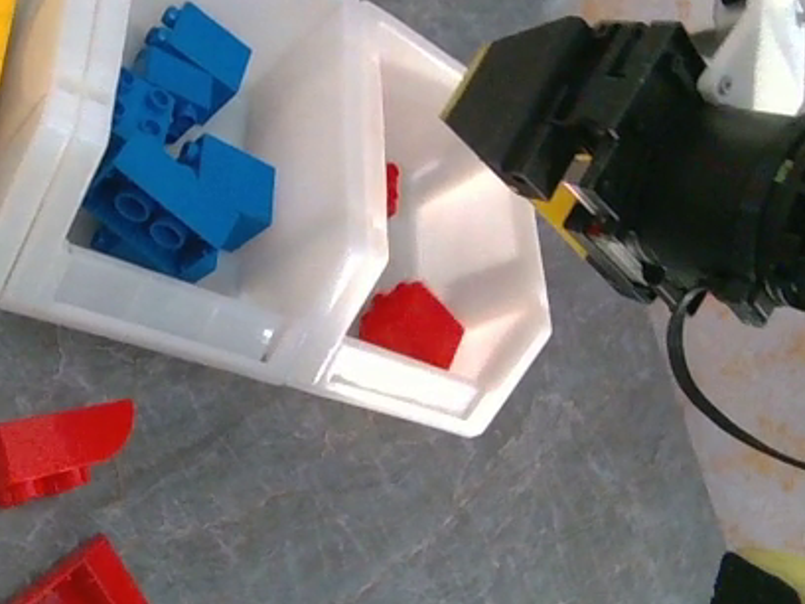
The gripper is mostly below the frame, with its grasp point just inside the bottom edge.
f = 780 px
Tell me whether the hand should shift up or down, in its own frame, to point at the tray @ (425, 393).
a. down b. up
a. down
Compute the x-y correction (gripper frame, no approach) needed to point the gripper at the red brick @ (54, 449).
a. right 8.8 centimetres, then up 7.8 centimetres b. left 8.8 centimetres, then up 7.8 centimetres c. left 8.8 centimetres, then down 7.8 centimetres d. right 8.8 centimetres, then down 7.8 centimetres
c. left 8.8 centimetres, then down 7.8 centimetres
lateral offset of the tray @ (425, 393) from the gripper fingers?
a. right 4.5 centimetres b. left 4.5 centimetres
a. right 4.5 centimetres
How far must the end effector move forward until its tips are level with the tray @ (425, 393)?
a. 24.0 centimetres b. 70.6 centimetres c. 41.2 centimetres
a. 24.0 centimetres
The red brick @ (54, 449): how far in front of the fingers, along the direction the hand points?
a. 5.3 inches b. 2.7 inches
a. 5.3 inches
